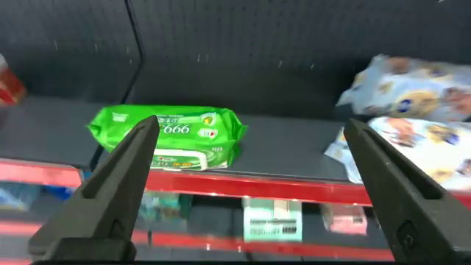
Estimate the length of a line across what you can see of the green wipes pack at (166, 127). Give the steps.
True span ≈ 9.7 cm
Opposite edges: (165, 168), (167, 105)
Span in the image = √((167 − 165)² + (168 − 105)²) = 63 px
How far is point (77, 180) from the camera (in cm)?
41.2
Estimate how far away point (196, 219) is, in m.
0.748
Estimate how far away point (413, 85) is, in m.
0.416
